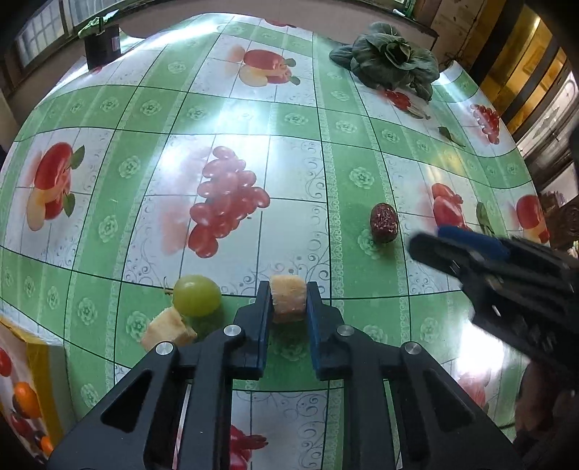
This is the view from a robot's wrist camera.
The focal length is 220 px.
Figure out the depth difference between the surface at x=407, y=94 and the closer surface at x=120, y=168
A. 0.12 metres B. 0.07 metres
A. 0.12 metres
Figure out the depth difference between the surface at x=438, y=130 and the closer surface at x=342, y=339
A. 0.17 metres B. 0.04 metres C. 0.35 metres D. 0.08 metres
A. 0.17 metres
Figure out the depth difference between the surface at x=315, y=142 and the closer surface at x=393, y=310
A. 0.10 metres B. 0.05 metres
B. 0.05 metres
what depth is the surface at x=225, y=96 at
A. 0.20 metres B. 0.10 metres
A. 0.20 metres
